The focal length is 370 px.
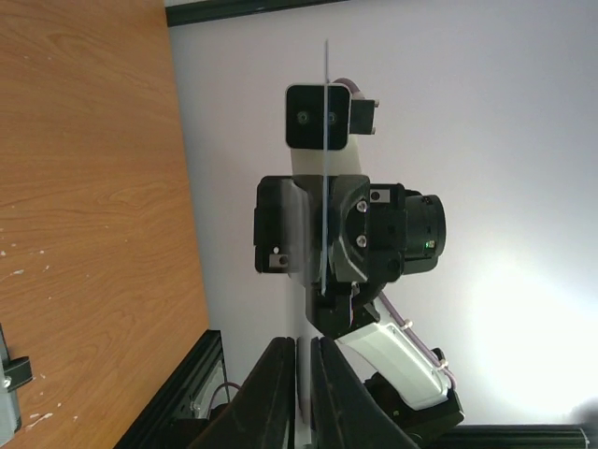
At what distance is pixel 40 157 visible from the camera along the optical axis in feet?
1.289

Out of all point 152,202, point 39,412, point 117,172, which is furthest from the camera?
point 152,202

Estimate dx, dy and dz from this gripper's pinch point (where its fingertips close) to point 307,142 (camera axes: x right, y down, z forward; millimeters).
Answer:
(7, -90, 147)

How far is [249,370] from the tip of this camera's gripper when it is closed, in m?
0.890

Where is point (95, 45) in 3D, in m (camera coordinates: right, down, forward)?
(-0.280, -0.252, 0.505)

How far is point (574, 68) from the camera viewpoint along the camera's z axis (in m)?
0.727

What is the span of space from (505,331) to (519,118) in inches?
18.50

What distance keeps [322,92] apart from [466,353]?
2.668ft

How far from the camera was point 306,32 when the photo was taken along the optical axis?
0.785 m

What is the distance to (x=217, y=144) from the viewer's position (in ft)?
2.747

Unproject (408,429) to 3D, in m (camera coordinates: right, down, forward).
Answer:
(0.137, 0.248, 0.440)

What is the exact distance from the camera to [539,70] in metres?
0.735

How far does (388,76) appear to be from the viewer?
0.777 metres

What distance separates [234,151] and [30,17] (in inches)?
18.50

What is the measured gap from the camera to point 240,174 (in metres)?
0.842

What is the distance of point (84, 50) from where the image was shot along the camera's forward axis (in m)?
0.479

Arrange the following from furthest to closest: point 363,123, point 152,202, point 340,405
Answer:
1. point 152,202
2. point 363,123
3. point 340,405

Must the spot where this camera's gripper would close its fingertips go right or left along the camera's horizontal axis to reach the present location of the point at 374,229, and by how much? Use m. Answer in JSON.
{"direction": "right", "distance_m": 0.052}

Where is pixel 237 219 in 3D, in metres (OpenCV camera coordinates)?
(-0.136, -0.015, 0.856)

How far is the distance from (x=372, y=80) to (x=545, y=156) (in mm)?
396

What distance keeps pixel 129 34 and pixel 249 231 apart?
451 mm

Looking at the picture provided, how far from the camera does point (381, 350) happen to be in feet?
1.267

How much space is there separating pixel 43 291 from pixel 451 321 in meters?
0.785

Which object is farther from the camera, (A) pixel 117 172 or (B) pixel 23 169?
(A) pixel 117 172

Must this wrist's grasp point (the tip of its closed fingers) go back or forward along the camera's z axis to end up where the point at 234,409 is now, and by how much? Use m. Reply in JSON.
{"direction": "back", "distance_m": 0.035}

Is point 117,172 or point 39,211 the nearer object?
point 39,211

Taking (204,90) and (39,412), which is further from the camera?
(204,90)
